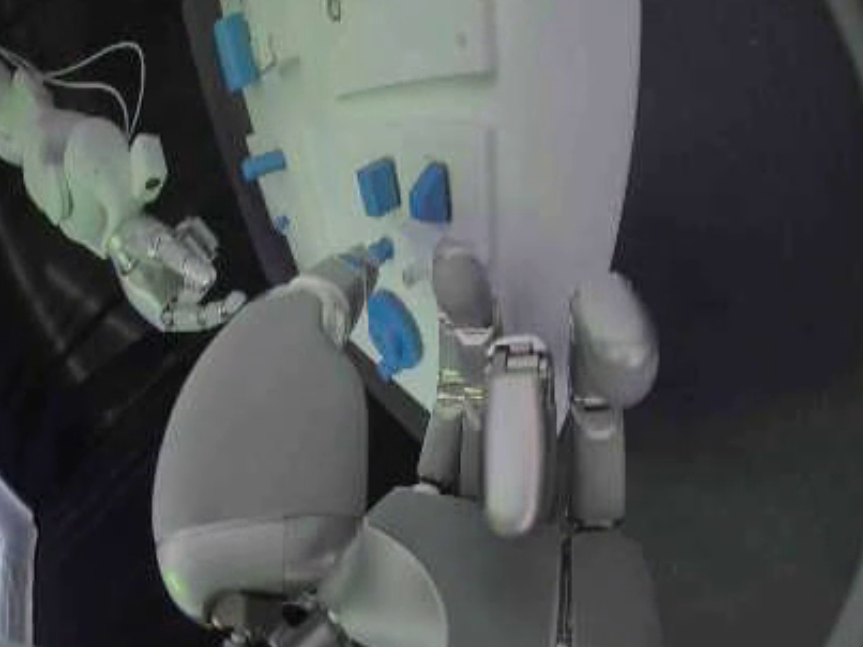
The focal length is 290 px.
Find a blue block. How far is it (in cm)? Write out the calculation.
Location: (380, 185)
Endpoints: (359, 190), (398, 184)
Size in pixels = √((398 - 359)² + (190 - 184)²) = 39 px
Physical size ≈ 2.0 cm
Distance = focal length · physical size / size in pixels = 290 · 2.0 / 39 = 14.9 cm
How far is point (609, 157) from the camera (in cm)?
7.7
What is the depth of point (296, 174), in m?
0.25
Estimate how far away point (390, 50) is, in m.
0.11
